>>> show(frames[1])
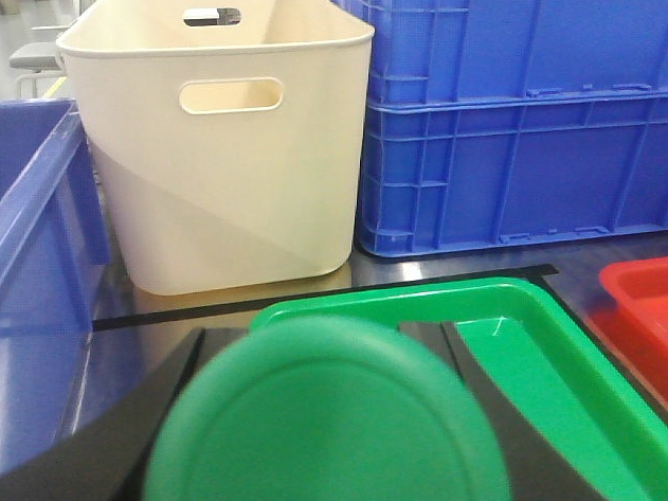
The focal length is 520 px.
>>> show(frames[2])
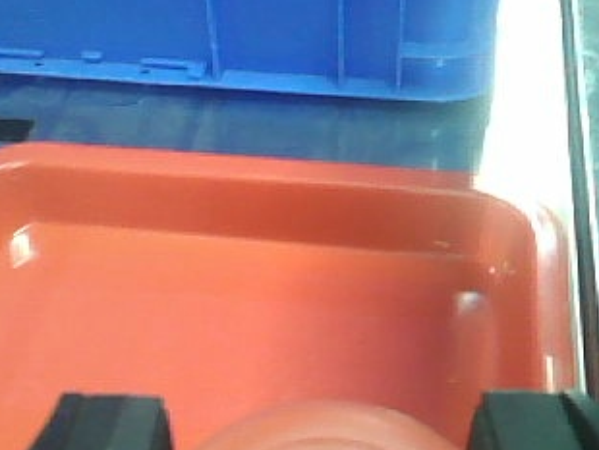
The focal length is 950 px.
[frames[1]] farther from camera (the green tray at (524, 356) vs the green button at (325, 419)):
the green tray
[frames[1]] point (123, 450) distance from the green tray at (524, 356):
41.4 centimeters
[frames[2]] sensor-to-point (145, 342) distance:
38.4 centimeters
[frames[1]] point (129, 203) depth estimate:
43.4 centimeters
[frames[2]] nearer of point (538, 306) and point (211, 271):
point (538, 306)
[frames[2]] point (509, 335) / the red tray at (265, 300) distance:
10.0 centimeters
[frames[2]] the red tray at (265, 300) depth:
39.7 centimeters
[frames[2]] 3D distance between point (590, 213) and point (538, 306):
7.1 centimeters
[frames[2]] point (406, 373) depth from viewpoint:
36.8 centimeters
